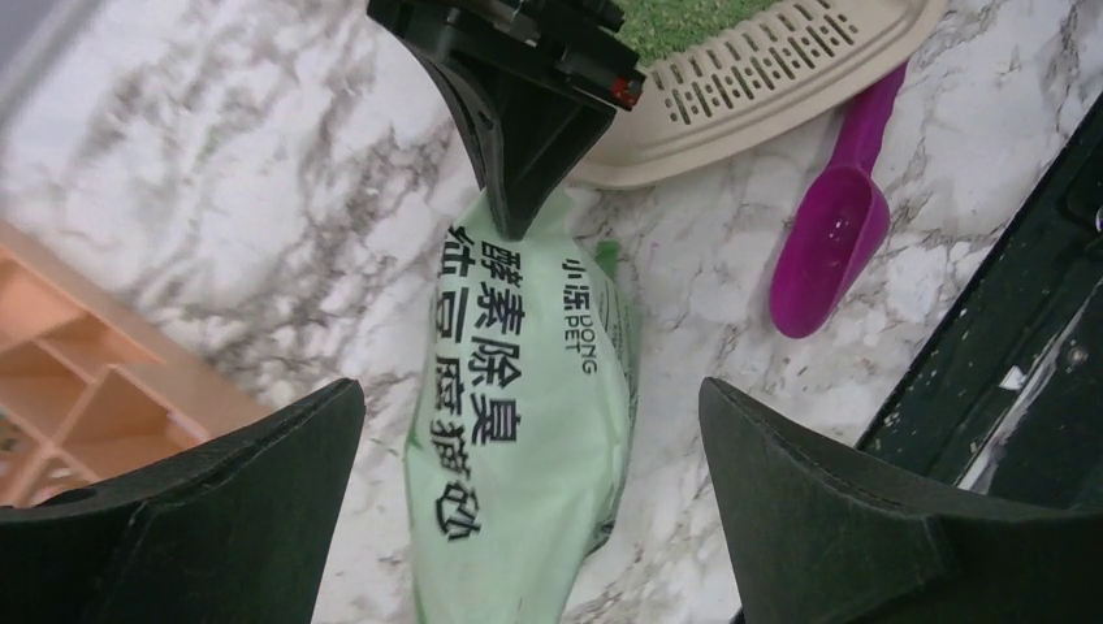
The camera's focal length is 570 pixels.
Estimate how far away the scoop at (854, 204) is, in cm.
38.4
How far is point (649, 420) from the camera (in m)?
0.402
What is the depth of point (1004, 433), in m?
0.377
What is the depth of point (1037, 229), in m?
0.394
